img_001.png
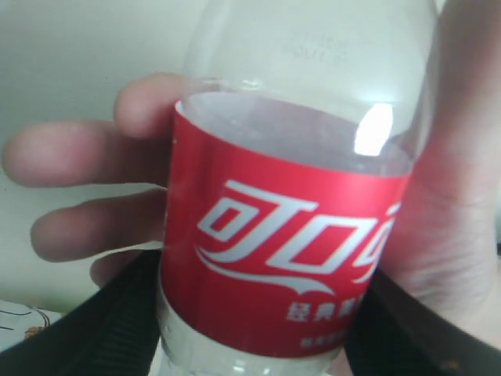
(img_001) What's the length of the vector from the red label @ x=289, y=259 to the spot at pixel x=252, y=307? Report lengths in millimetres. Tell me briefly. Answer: That's roughly 14 millimeters.
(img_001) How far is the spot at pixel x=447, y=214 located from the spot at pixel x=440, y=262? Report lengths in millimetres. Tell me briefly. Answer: Somewhere around 13 millimeters.
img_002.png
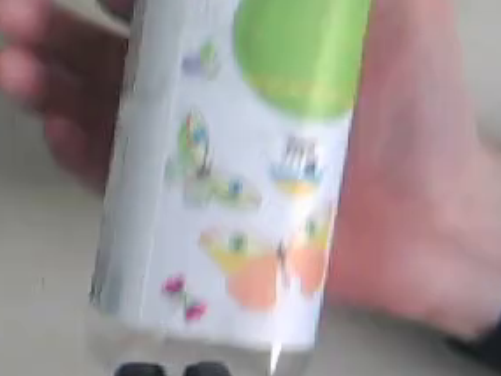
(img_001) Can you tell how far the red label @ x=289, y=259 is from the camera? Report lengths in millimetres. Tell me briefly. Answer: Estimated at 80 millimeters.
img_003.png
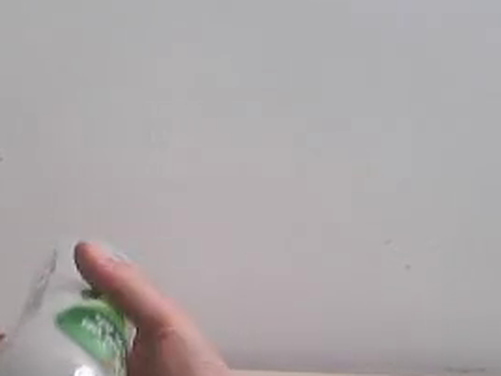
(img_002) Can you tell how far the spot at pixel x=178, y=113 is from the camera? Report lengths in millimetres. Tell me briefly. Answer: Looks like 185 millimeters.
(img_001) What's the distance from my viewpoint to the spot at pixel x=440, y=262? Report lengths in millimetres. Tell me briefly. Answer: Estimated at 100 millimeters.
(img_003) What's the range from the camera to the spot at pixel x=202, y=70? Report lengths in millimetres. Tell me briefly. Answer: Close to 668 millimeters.
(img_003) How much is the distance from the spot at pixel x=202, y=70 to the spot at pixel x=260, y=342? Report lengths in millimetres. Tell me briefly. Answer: They're about 220 millimeters apart.
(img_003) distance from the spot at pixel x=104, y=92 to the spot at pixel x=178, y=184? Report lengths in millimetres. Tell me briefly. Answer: They're about 88 millimeters apart.
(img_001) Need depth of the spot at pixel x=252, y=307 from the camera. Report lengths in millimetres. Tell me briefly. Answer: Around 84 millimeters.
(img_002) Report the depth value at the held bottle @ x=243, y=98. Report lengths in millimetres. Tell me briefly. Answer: It's roughly 184 millimeters from the lens.
